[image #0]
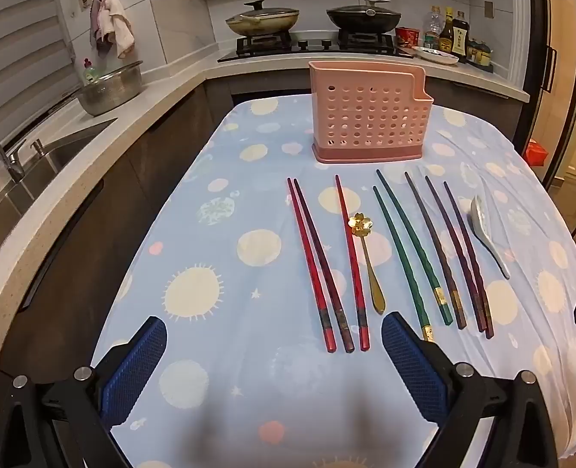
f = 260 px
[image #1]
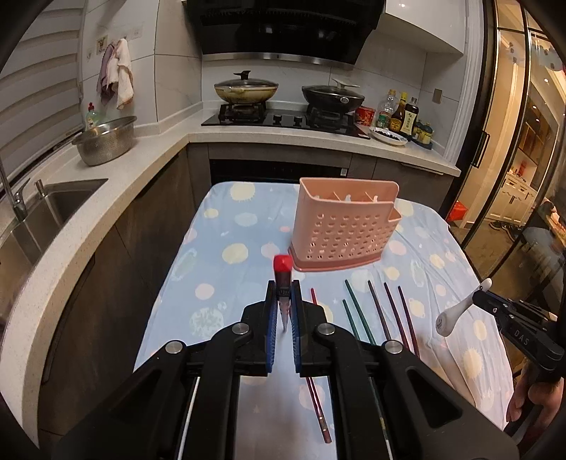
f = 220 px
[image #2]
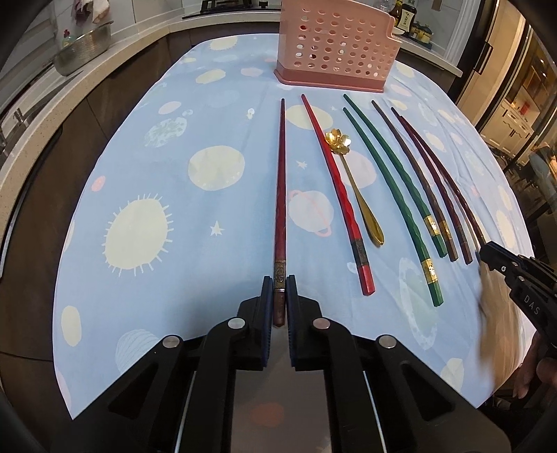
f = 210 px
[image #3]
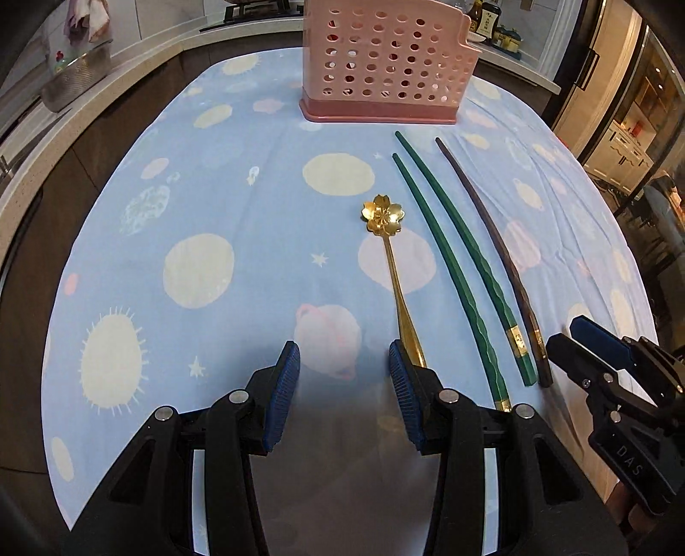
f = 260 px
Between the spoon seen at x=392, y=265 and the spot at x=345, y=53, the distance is 0.190 meters.
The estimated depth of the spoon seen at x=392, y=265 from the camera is 0.154 meters.
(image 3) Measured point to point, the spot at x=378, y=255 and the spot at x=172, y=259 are 0.131 meters apart.
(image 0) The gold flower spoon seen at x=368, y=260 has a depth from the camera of 0.267 meters.
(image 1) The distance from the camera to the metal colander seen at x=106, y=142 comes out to 0.495 meters.
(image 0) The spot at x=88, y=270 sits 0.394 meters from the camera.
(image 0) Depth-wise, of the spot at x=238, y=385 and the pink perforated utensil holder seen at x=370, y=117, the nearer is the spot at x=238, y=385.
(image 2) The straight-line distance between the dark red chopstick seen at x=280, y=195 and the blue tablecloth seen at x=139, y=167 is 0.139 meters.
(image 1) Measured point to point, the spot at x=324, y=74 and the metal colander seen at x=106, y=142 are 1.202 meters apart.
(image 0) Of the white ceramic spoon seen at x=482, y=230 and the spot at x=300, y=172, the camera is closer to the white ceramic spoon seen at x=482, y=230.
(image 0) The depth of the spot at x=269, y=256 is 0.279 meters.
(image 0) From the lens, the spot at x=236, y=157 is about 0.419 meters away.
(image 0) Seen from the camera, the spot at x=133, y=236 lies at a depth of 0.540 meters.
